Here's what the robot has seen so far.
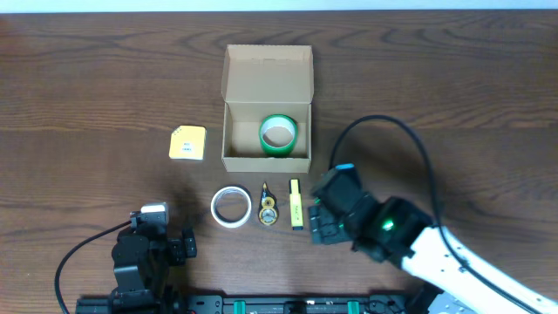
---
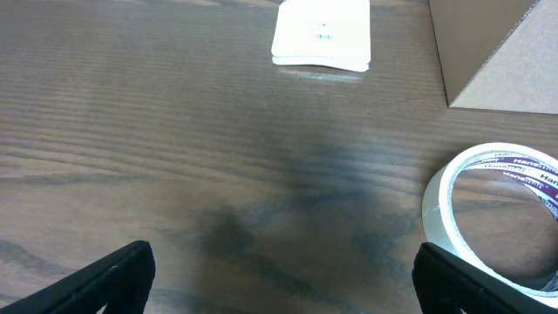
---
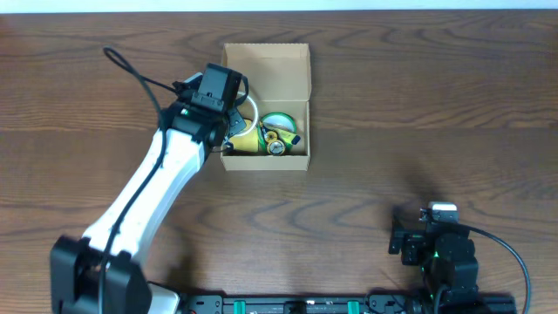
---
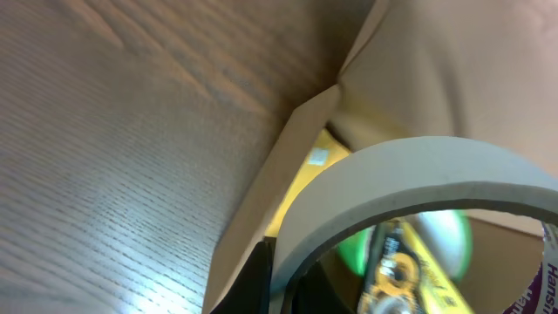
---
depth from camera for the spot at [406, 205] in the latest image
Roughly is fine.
~6 cm.
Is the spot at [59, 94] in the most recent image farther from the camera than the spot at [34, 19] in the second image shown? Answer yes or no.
No.
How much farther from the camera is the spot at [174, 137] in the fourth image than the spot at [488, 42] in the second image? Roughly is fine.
5 cm.
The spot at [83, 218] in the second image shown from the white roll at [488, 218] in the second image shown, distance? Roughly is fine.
~26 cm.
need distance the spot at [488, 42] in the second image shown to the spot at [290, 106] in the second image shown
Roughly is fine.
~13 cm.
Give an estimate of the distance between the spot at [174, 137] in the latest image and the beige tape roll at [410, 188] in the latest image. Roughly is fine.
~19 cm.
